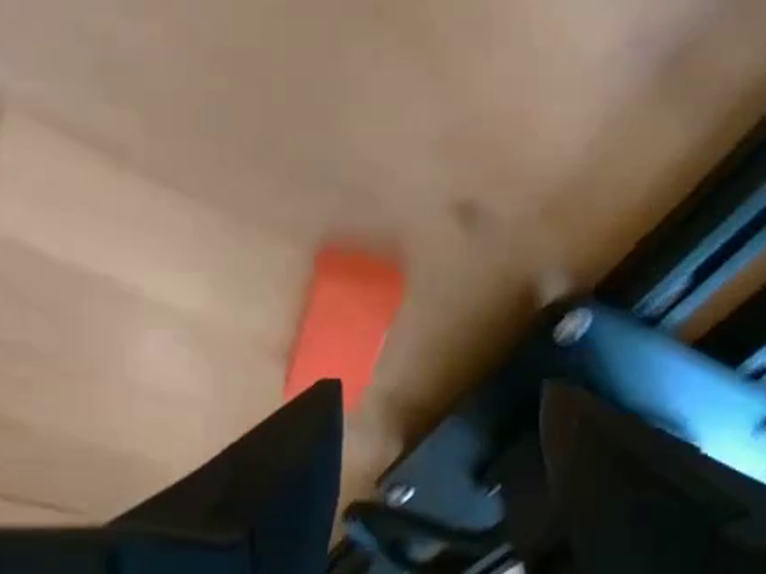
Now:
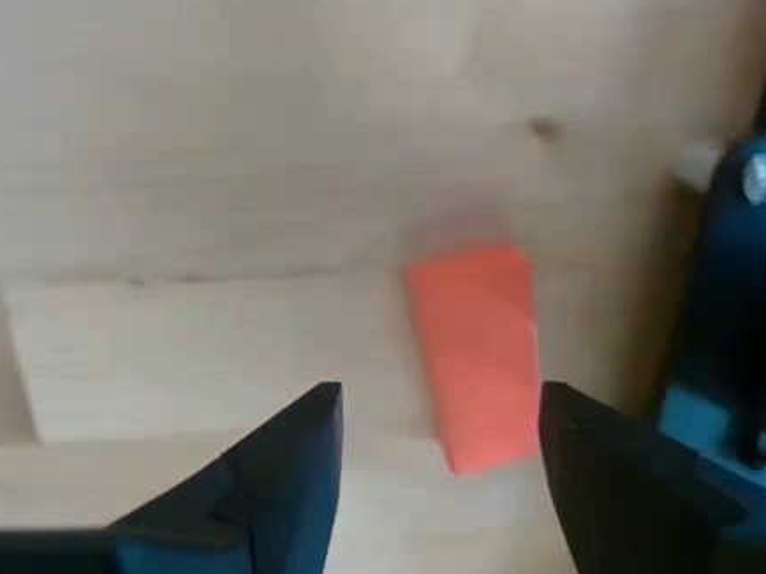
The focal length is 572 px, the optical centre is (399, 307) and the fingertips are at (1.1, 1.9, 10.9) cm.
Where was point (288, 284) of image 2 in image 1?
[230, 224]
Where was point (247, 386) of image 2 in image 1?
[165, 271]
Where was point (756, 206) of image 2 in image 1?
[554, 343]
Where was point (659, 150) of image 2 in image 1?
[534, 260]
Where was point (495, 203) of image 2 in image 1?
[405, 241]
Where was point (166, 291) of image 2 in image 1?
[136, 181]
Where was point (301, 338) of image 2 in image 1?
[220, 262]
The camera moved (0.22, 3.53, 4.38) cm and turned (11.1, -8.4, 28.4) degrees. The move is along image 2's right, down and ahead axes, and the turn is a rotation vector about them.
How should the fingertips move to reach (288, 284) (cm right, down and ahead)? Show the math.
In image 1: (230, 224)
Lens distortion: small
With the camera's turn undone = (230, 224) rotated by (-11.1, 8.4, -28.4) degrees = (323, 400)
Shift in y = 400 - 284 = 116 px
Pixels from centre = 400 - 307 = 93 px
Depth = (focal length × move down - pixels from centre × move ahead) / shift = (572 × 3.53 - 93 × 4.38) / 116 = (2019.16 - 407.34) / 116 = 1611.82 / 116 = 13.9 cm
Right of the camera = (x - centre x) × depth / focal length = (288 - 399) × 13.9 / 572 = -2.7 cm
Down from the camera = (y - centre y) × depth / focal length = (284 - 307) × 13.9 / 572 = -0.6 cm
From the fingertips = (right, down, depth) - fingertips = (-2.7, -0.6, 13.9) - (1.1, 1.9, 10.9) = (-3.8, -2.5, 3.0) cm
Would closing now pinch that exact spot? no
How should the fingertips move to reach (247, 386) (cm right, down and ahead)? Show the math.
In image 1: (165, 271)
Lens distortion: small
With the camera's turn undone = (165, 271) rotated by (-11.1, 8.4, -28.4) degrees = (288, 471)
Shift in y = 471 - 386 = 85 px
Pixels from centre = 471 - 307 = 164 px
Depth = (focal length × move down - pixels from centre × move ahead) / shift = (572 × 3.53 - 164 × 4.38) / 85 = (2019.16 - 718.32) / 85 = 1300.84 / 85 = 15.3 cm
Right of the camera = (x - centre x) × depth / focal length = (247 - 399) × 15.3 / 572 = -4.1 cm
Down from the camera = (y - centre y) × depth / focal length = (386 - 307) × 15.3 / 572 = 2.1 cm
From the fingertips = (right, down, depth) - fingertips = (-4.1, 2.1, 15.3) - (1.1, 1.9, 10.9) = (-5.2, 0.2, 4.4) cm
Would closing now pinch that exact spot? no
